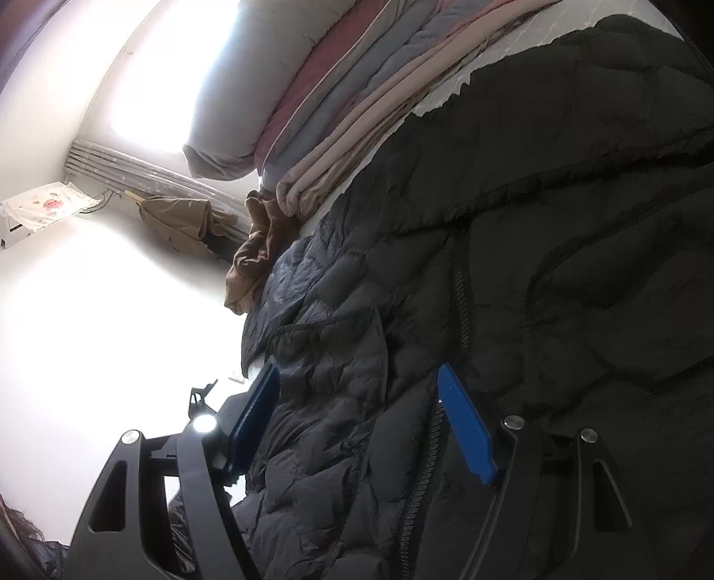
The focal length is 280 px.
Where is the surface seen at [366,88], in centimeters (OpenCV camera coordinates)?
(1.6, -35.5, 39.3)

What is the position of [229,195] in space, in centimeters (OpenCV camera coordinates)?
(-114.6, -85.3, 220.9)

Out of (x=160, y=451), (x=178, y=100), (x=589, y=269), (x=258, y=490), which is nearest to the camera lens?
(x=160, y=451)

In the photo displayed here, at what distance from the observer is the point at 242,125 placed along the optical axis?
1.621 feet

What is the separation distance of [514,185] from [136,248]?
2.451 meters

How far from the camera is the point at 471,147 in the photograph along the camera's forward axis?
0.737ft

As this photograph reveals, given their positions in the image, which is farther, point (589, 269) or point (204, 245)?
point (204, 245)

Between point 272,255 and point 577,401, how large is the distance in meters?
0.637

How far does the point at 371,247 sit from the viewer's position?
0.289 meters

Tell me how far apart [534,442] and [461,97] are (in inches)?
16.22

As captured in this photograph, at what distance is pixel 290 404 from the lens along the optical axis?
27.7 cm

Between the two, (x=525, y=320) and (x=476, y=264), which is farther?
(x=476, y=264)

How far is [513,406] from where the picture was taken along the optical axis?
110 millimetres

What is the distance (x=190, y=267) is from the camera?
201.7 centimetres

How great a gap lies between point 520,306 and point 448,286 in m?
0.063

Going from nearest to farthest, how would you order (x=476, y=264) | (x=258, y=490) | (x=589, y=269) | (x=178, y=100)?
(x=589, y=269), (x=476, y=264), (x=258, y=490), (x=178, y=100)

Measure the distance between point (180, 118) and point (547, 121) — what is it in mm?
2641

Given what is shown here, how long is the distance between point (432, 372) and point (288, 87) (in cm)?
58.0

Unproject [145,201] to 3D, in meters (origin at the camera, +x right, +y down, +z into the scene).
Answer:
(-1.881, -0.808, 1.847)

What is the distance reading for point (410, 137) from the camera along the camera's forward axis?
31.8 cm

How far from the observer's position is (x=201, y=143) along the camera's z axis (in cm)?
50.5

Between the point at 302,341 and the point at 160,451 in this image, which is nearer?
the point at 160,451

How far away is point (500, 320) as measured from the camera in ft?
0.462
